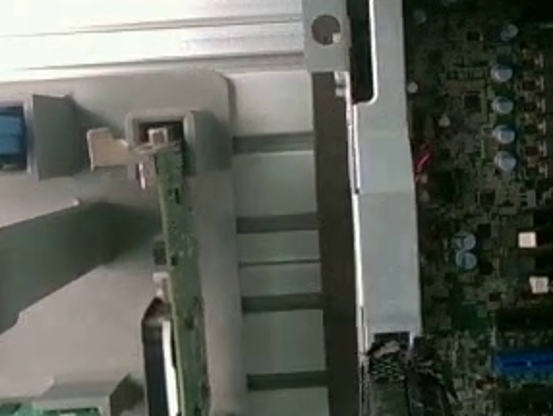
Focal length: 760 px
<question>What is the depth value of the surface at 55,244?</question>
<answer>31.4 cm</answer>
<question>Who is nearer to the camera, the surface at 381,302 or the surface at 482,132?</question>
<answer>the surface at 381,302</answer>
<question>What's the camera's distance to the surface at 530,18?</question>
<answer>34.0 cm</answer>
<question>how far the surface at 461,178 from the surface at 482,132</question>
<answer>2.4 cm</answer>
